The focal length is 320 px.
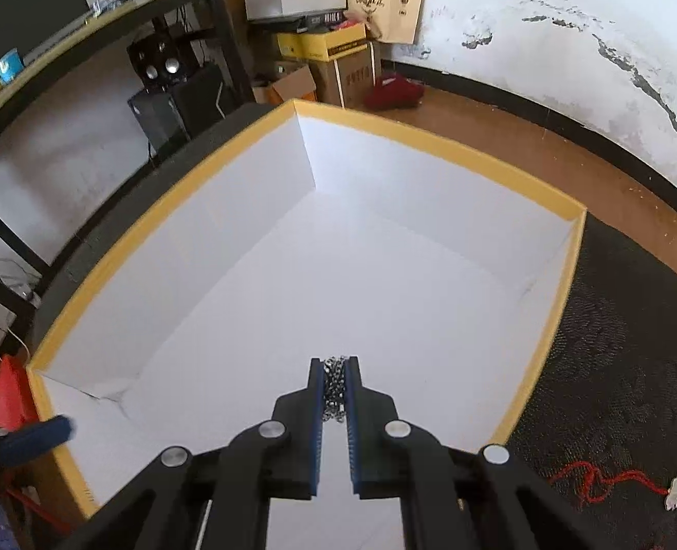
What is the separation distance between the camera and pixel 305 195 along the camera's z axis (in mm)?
311

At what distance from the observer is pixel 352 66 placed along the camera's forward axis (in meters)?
1.071

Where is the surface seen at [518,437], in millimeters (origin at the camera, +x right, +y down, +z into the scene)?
(129, 113, 174)

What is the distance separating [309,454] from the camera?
7.1cm

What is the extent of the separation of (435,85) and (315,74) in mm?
626

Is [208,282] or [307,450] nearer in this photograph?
[307,450]

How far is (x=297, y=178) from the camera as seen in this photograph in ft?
0.953

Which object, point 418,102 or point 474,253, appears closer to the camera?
point 474,253

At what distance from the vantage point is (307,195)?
0.313m

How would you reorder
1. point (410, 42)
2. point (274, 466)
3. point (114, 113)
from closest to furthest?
point (274, 466) < point (114, 113) < point (410, 42)

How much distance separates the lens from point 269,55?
3.511 feet

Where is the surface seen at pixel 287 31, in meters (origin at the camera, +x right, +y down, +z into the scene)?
(-0.166, -0.823, 0.817)

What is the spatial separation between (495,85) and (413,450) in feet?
4.995

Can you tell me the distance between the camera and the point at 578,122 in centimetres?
93.0

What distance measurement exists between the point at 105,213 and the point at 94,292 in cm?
122.3

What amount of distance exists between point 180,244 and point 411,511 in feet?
0.745

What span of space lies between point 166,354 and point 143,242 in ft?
0.344

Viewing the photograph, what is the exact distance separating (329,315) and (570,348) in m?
0.202

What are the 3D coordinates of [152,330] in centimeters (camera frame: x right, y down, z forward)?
(-15.6, 4.5, 22.9)

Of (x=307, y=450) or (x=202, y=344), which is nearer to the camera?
(x=307, y=450)

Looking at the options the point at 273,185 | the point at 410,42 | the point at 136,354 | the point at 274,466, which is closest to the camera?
the point at 274,466

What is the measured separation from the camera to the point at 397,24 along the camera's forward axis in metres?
1.006

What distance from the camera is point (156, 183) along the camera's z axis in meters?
0.390
